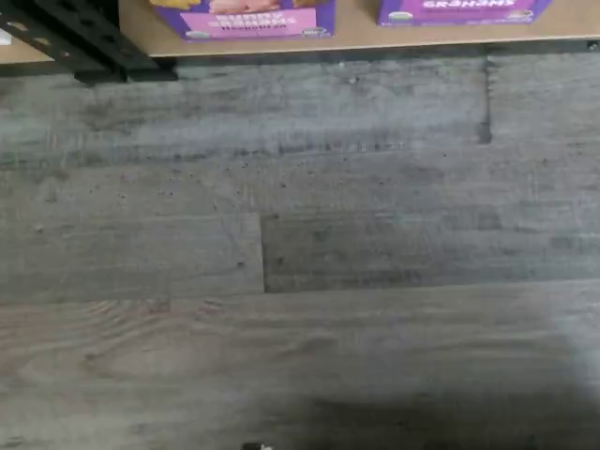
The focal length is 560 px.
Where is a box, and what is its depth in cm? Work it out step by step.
Pixel: (199, 19)
Edges: (167, 20), (334, 20)
Apparent size = 334 - 167 = 167 px
Physical size ≈ 13.5 cm
Distance from the camera = focal length * physical size / apparent size = 560 * 13.5 / 167 = 45.3 cm
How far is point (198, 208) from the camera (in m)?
0.596
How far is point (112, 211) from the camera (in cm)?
60.1
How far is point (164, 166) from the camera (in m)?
0.598
